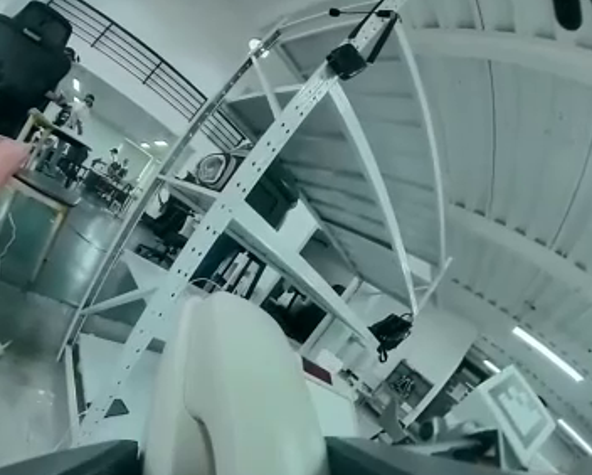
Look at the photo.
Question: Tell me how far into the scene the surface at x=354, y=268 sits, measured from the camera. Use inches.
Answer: 88.2

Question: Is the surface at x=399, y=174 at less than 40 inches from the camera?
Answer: no

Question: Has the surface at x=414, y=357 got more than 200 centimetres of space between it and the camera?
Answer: yes

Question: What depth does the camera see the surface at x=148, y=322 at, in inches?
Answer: 19.9

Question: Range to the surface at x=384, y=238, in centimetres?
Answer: 134.5

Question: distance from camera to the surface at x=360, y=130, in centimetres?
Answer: 79.8

